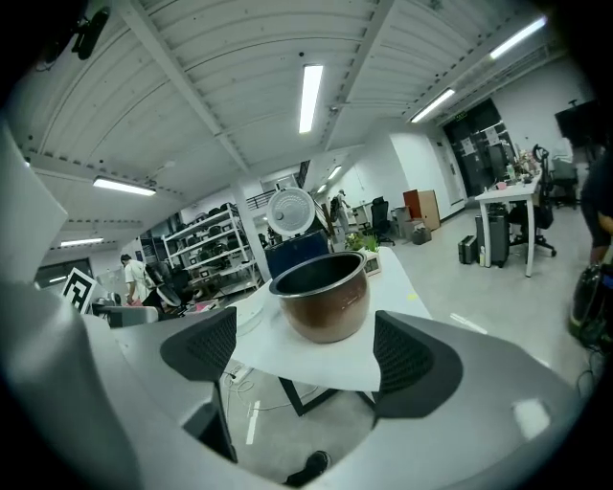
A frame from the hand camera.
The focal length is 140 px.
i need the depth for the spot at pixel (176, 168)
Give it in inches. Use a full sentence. Measured from the camera, the spot at pixel (176, 168) is 81.9 inches away.
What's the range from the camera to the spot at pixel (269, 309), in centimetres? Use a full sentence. Seen from the camera, the spot at pixel (269, 309) lies at a depth of 50.5 centimetres.
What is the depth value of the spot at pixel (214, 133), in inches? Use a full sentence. From the viewpoint of this photo, the spot at pixel (214, 133) is 62.2 inches away.
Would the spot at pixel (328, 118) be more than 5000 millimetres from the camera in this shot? no
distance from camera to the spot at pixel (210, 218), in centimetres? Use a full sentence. Seen from the camera, the spot at pixel (210, 218) lies at a depth of 281.8 centimetres.
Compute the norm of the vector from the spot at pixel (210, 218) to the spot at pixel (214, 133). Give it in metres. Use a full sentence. The distance from the spot at pixel (210, 218) to the spot at pixel (214, 133) is 1.788 metres.
